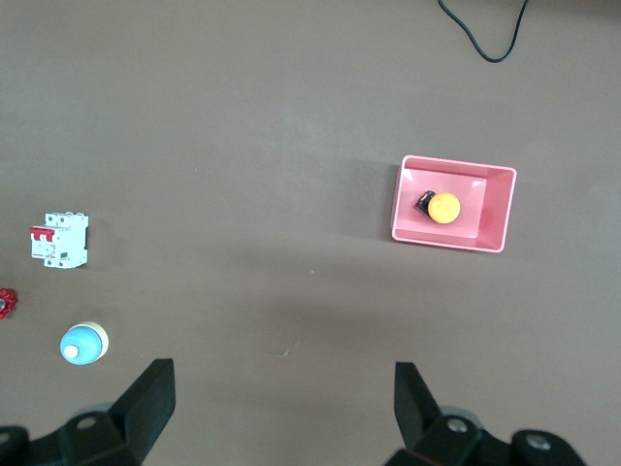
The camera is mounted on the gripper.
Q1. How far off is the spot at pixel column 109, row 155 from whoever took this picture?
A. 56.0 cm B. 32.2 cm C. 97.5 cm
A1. A

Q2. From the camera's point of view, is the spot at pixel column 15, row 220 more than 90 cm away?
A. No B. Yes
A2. A

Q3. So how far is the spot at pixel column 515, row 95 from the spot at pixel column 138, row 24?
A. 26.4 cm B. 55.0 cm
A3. B

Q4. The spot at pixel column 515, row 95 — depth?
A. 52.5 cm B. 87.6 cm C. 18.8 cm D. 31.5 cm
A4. A

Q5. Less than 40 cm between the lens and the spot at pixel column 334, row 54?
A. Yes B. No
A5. B

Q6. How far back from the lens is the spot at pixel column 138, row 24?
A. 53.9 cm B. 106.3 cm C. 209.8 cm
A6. A

